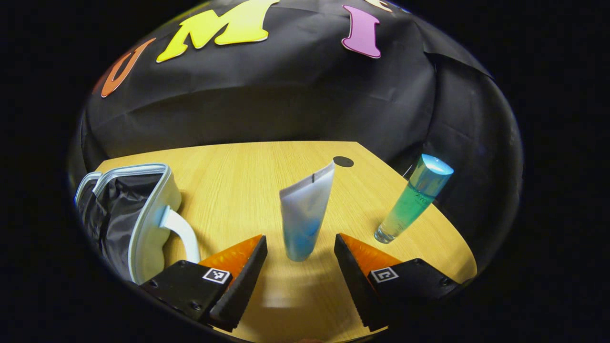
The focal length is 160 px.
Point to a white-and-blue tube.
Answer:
[305,214]

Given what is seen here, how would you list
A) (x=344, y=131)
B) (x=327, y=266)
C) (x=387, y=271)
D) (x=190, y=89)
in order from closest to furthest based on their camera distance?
(x=387, y=271) → (x=327, y=266) → (x=190, y=89) → (x=344, y=131)

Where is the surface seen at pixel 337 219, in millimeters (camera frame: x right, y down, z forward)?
(51, 77, 216)

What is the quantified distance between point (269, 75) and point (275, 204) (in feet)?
1.148

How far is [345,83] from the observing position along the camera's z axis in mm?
368

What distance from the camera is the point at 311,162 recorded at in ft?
1.174

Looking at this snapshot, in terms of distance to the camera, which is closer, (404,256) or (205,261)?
(205,261)

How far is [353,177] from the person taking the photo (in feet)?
1.048

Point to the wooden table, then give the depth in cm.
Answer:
(238, 176), 28.0 cm

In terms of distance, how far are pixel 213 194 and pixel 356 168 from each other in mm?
316

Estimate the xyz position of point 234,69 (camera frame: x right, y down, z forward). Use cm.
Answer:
(-17.5, -30.0, 26.7)

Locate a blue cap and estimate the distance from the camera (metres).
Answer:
(430, 176), 0.102 metres

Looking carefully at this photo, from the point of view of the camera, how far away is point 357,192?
27.9 cm

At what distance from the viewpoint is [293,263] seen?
0.149 meters

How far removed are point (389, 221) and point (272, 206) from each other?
6.68 inches

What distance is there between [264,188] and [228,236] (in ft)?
0.380

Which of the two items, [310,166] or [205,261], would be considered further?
[310,166]

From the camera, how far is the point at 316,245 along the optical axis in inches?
6.86

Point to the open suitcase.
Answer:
(138,209)

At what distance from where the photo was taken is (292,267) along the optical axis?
14.3 centimetres

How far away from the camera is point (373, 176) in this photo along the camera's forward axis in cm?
33.4
